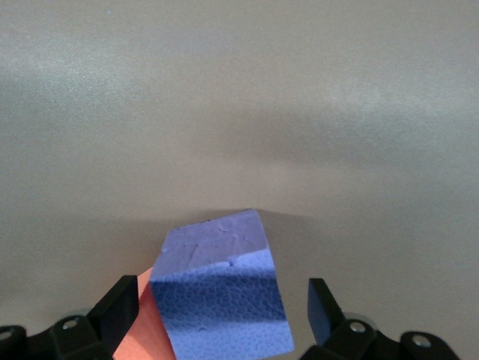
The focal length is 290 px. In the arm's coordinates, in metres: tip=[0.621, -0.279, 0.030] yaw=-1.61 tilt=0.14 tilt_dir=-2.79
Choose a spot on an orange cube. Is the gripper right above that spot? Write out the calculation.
Orange cube: at (143, 334)
Going straight down, the gripper lands at: (223, 293)
Gap right in the image ~ -0.039 m
Gap up in the image ~ -0.007 m
Image right, in the arm's axes = (cos(yaw), sin(yaw)) = (cos(-1.61), sin(-1.61)) = (-0.039, -0.999)
Image up, in the arm's axes = (-sin(yaw), cos(yaw)) = (0.999, -0.039)
Move = gap right * image right + gap up * image up = -0.039 * (-0.039, -0.999) + (-0.007) * (0.999, -0.039) = (-0.005, 0.039) m
Target = tip + move = (0.621, -0.279) + (-0.005, 0.039) = (0.616, -0.240) m
Length of the move = sqrt((-0.005)**2 + 0.039**2) = 0.039 m
Lined up (within 0.02 m)? 0.039 >= 0.02, so no
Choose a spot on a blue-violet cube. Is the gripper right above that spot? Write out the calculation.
Blue-violet cube: at (221, 292)
Going straight down, the gripper lands at: (223, 293)
Gap right in the image ~ 0.000 m
Gap up in the image ~ 0.017 m
Image right, in the arm's axes = (cos(yaw), sin(yaw)) = (cos(-1.61), sin(-1.61)) = (-0.039, -0.999)
Image up, in the arm's axes = (-sin(yaw), cos(yaw)) = (0.999, -0.039)
Move = gap right * image right + gap up * image up = 0.000 * (-0.039, -0.999) + 0.017 * (0.999, -0.039) = (0.017, -0.001) m
Target = tip + move = (0.621, -0.279) + (0.017, -0.001) = (0.638, -0.280) m
Length of the move = sqrt(0.017**2 + (-0.001)**2) = 0.017 m
Lined up (within 0.02 m)? 0.017 < 0.02, so yes
